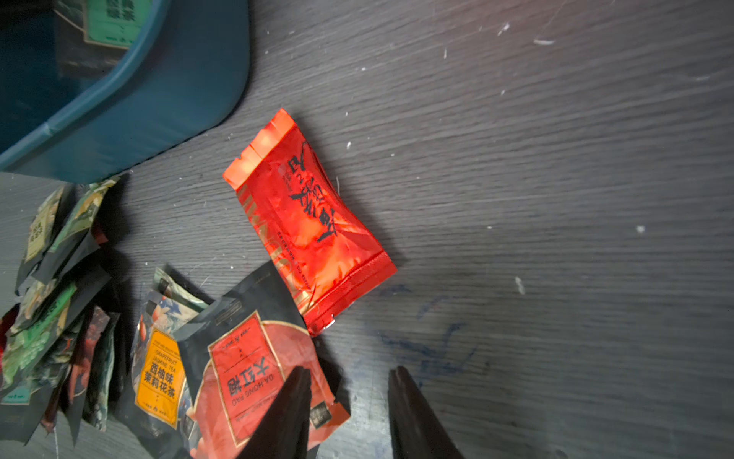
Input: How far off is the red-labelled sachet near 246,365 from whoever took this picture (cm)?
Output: 13.1 centimetres
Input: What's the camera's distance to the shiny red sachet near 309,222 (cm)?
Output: 12.7 centimetres
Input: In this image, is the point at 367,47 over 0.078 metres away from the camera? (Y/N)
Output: Y
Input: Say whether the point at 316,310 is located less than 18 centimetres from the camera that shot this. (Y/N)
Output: Y
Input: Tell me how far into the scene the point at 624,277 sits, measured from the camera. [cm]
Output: 9.0 centimetres
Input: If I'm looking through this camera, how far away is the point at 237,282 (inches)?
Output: 6.3 inches
